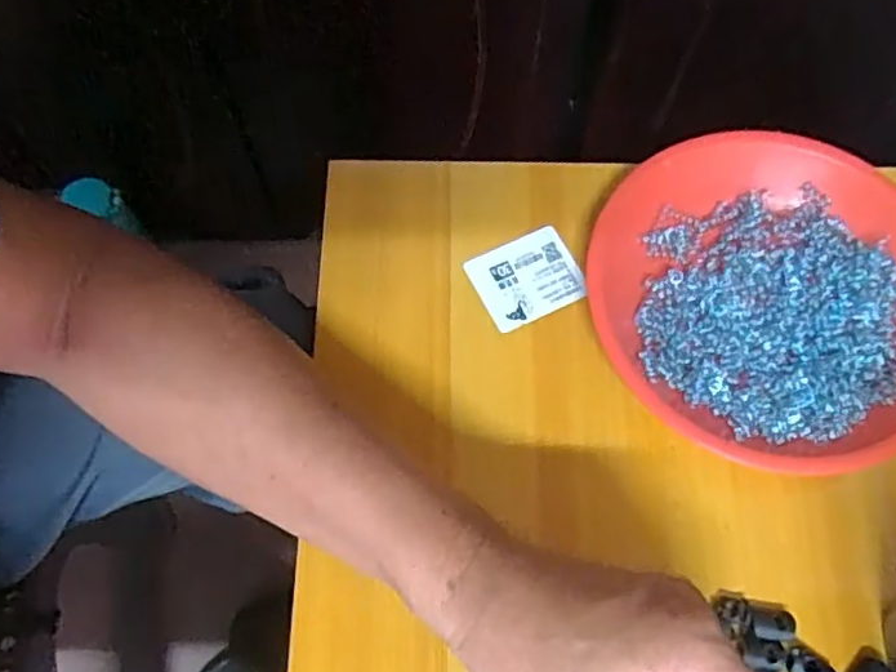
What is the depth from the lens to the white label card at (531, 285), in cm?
42.0
